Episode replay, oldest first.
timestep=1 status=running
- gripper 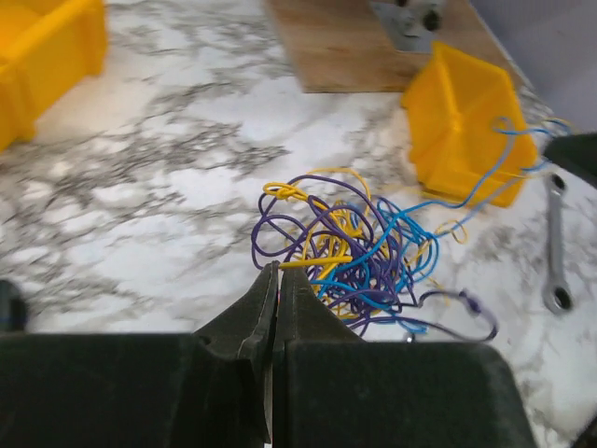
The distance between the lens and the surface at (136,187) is 30 cm.
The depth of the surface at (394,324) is 33 cm.
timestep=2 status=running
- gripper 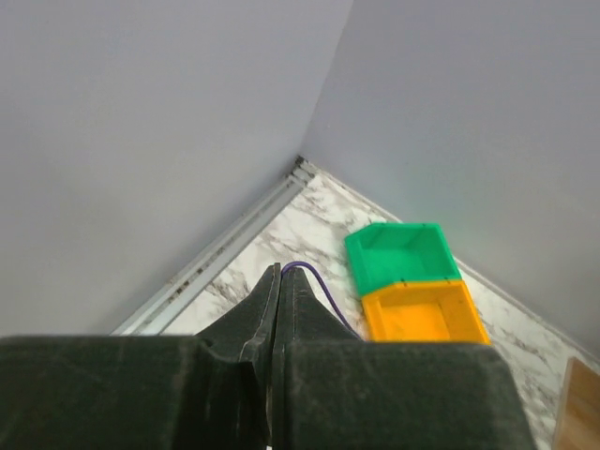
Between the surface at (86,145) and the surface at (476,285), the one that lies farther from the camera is the surface at (476,285).
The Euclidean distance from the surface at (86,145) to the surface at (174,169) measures 14 cm.
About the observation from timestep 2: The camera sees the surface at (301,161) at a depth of 85 cm.
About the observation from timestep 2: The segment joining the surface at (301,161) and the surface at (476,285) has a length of 46 cm.
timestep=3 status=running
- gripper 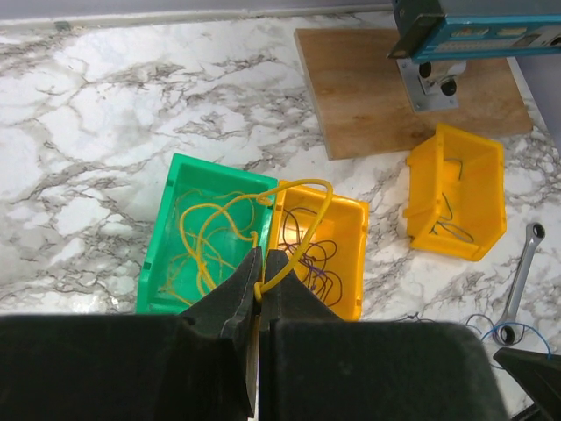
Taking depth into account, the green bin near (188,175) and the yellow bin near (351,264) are 22 cm apart.
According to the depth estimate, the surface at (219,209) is 44 cm from the camera.
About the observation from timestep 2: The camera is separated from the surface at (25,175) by 26 cm.
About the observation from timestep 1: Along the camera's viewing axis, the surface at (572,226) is 52 cm out.
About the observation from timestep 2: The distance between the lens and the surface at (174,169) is 43 cm.
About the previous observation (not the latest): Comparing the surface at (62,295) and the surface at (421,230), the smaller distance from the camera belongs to the surface at (62,295).
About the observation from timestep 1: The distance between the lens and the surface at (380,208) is 39 cm.
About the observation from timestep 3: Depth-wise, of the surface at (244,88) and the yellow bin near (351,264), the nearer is the yellow bin near (351,264).
